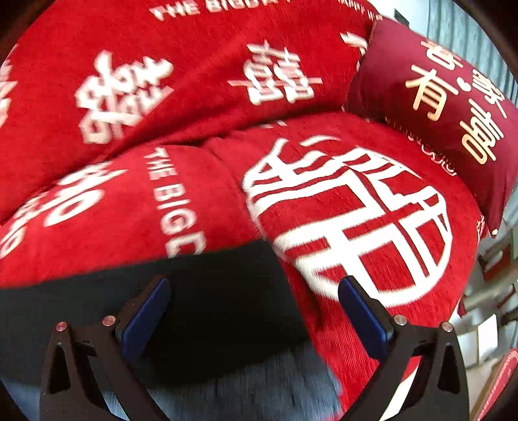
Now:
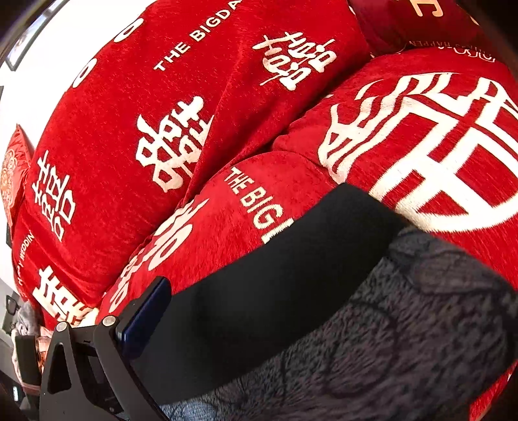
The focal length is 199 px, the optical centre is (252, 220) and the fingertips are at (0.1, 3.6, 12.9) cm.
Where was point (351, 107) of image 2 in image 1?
[296, 150]
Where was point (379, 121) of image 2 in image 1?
[315, 177]
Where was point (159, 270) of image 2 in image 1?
[57, 231]
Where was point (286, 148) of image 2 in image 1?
[217, 154]
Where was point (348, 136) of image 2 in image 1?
[280, 175]
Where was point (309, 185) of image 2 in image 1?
[224, 204]
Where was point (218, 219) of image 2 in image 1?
[129, 201]
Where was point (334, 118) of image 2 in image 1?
[275, 150]
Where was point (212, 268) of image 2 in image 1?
[112, 257]
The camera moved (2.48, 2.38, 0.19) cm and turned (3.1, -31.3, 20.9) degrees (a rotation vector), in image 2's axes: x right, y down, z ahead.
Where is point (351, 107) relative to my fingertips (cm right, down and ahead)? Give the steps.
In image 1: (296, 150)
Lens distortion: too large to triangulate
Depth by eye ≈ 22.5 cm
Right of the camera ≈ 14.1 cm
Down from the camera ≈ -16.2 cm
Offset = (right, down, depth) - fingertips = (14.1, -16.2, 22.5) - (0.1, 3.6, 12.9) = (14.0, -19.8, 9.6) cm
Between the fingers? no
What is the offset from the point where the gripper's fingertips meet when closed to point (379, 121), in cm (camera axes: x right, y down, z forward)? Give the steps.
In image 1: (315, 177)
Lens distortion: too large to triangulate
Depth by eye ≈ 17.5 cm
Right of the camera ≈ 14.8 cm
Down from the camera ≈ -11.6 cm
Offset = (right, down, depth) - fingertips = (14.8, -11.6, 17.5) - (0.1, 3.6, 12.9) = (14.7, -15.2, 4.6) cm
Between the fingers? no
